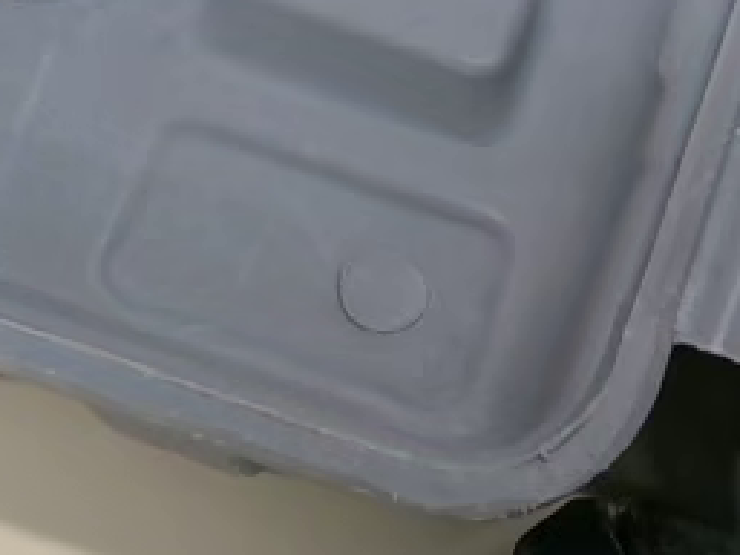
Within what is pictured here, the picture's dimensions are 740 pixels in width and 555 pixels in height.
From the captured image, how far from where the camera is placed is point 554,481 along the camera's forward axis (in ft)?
0.245

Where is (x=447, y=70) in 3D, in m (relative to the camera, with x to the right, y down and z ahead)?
(0.007, -0.018, 0.105)

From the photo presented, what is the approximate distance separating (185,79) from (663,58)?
4.2cm

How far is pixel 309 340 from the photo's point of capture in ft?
0.320

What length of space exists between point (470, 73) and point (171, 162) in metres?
0.028

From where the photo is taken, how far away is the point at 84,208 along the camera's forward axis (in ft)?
0.337

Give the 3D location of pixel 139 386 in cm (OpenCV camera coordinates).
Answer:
(-1.5, 0.8, 8.0)

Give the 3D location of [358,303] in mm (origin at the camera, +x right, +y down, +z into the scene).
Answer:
(-1, 2, 99)

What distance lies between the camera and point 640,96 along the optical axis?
0.347 feet

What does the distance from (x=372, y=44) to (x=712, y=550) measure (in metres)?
0.055

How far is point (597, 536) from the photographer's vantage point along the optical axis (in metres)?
0.083

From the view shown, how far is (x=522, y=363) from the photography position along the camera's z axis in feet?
0.314

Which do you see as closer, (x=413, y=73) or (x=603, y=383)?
(x=603, y=383)

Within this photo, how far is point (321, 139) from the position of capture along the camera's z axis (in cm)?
10.5

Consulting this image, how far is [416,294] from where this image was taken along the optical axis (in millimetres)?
99

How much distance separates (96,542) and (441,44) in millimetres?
55

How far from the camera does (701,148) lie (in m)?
0.087

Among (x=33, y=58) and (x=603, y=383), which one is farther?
(x=33, y=58)
